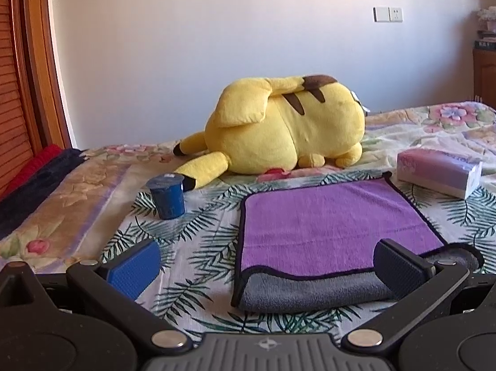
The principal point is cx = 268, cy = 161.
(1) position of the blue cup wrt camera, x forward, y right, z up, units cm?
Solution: 52.1, -16.8, -3.6
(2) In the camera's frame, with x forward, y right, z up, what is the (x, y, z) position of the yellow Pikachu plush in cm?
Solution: 71.4, -1.0, 8.7
